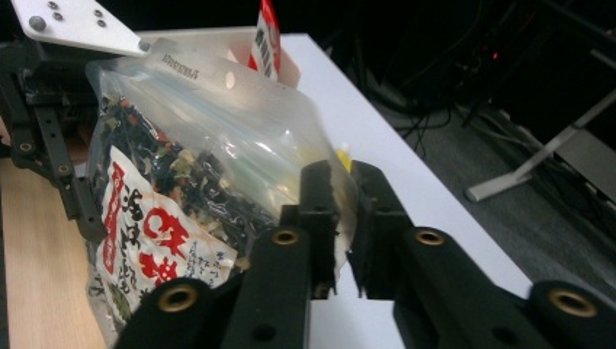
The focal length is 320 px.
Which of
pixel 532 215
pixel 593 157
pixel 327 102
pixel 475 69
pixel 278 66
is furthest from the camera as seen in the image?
pixel 475 69

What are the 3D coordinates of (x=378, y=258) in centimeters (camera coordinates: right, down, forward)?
(1.8, 2.1, 7.8)

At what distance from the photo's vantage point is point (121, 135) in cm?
16.0

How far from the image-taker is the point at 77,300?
313mm

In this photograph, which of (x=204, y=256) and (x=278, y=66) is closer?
(x=204, y=256)

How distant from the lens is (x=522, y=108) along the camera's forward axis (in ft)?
6.180

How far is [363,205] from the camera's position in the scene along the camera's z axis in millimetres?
84

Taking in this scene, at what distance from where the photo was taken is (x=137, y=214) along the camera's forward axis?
160mm

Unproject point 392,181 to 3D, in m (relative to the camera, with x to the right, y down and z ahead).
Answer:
(0.137, 0.011, 0.507)

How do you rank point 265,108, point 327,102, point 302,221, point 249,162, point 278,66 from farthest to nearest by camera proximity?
1. point 327,102
2. point 278,66
3. point 265,108
4. point 249,162
5. point 302,221

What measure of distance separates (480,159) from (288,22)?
4.052 ft

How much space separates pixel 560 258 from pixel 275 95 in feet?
5.727

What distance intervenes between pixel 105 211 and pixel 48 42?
0.100 m

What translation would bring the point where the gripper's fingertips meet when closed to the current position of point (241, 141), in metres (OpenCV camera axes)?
(-0.035, -0.019, 0.012)

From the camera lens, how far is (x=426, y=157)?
5.207 ft

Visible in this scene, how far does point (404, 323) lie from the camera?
0.070 meters

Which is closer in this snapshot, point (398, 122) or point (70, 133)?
point (70, 133)

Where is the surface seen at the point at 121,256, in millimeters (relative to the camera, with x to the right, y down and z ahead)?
(-104, 46, 176)

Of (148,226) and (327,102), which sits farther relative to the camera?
(327,102)

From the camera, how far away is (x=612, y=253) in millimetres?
1506

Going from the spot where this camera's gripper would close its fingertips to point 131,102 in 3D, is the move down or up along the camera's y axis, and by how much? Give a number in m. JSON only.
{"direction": "up", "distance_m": 0.043}

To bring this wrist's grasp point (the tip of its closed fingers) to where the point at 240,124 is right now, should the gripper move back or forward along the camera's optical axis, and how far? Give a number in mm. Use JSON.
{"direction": "forward", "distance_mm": 20}

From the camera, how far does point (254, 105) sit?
0.471 feet

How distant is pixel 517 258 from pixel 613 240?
0.672 meters

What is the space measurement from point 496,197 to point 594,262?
49.8cm

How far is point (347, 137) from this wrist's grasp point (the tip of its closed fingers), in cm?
44.5

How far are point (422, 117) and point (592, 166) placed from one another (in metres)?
0.778
